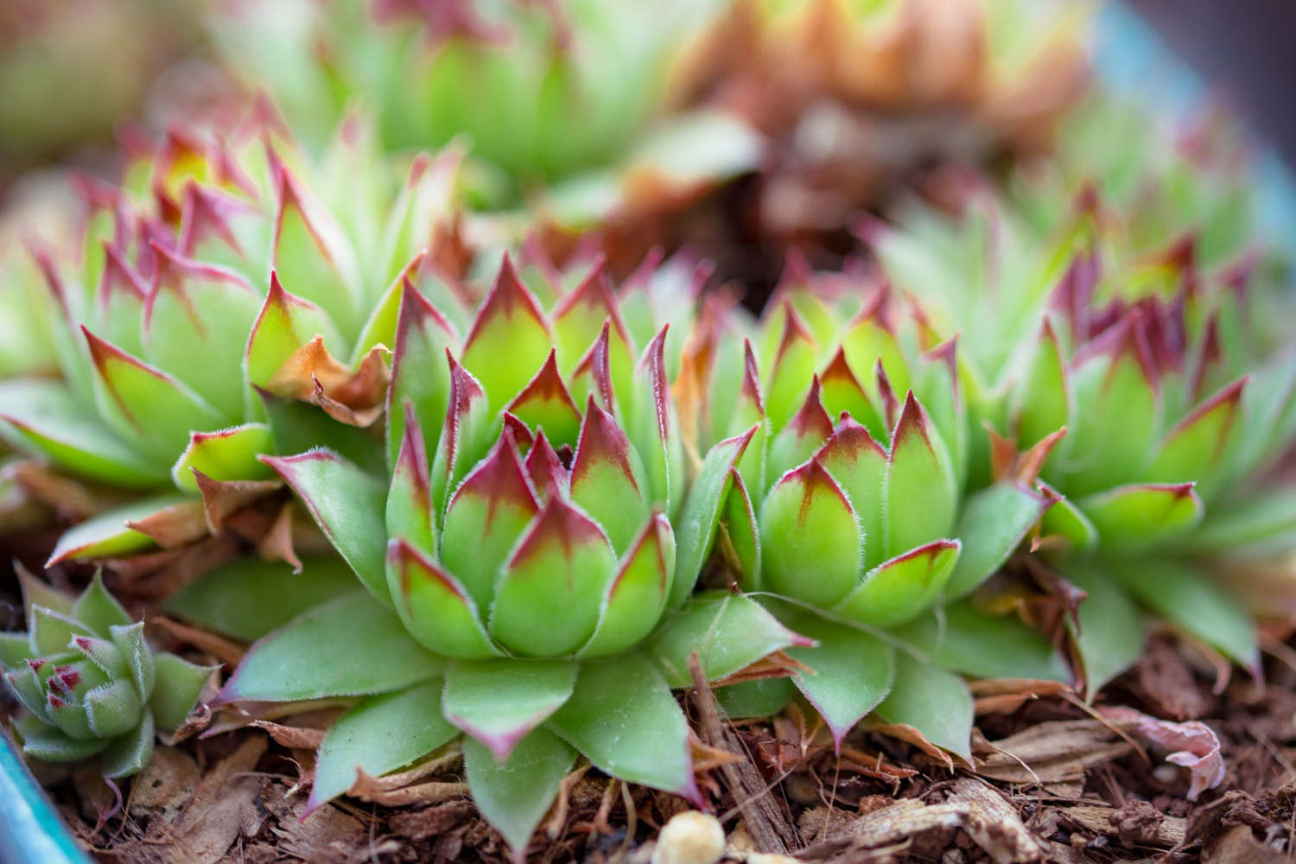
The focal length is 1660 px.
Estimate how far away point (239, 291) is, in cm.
20.5
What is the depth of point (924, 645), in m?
0.21
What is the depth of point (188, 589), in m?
0.21
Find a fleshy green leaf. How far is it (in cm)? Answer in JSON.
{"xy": [332, 657], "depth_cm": 19.7}
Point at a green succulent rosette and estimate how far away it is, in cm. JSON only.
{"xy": [866, 508], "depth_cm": 19.8}
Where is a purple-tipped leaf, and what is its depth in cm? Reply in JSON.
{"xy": [552, 583], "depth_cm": 18.3}
